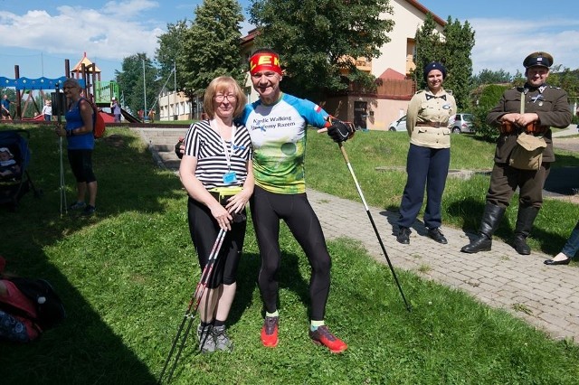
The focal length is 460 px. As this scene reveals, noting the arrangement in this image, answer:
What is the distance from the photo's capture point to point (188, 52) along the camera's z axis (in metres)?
39.5

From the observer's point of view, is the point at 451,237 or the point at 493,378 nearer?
the point at 493,378

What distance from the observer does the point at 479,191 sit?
762 cm

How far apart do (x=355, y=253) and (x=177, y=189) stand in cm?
427

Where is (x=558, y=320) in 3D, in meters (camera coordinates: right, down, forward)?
(2.21, 1.05, 3.77)

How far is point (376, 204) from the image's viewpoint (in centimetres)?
820

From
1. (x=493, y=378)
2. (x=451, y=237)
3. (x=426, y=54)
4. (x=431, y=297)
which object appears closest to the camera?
(x=493, y=378)

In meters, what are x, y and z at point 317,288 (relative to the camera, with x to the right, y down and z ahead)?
(0.20, 0.71, 3.40)

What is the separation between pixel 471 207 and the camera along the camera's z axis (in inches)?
280

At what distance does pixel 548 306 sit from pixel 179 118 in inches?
2501

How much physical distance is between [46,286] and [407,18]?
39929 mm

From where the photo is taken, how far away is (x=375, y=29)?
1144 inches

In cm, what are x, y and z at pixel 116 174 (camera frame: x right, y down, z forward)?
(-368, -37, 974)

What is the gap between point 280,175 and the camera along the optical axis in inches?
130

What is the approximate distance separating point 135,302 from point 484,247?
4.00 metres

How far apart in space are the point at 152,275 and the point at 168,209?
7.57 ft

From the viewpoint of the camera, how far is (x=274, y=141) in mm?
3283

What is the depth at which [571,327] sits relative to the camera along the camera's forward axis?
364 cm

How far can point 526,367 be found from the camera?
311cm

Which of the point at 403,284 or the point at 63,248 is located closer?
the point at 403,284

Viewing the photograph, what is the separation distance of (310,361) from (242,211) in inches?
46.5

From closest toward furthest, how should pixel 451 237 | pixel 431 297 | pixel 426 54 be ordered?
pixel 431 297 < pixel 451 237 < pixel 426 54

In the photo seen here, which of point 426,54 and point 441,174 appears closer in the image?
point 441,174
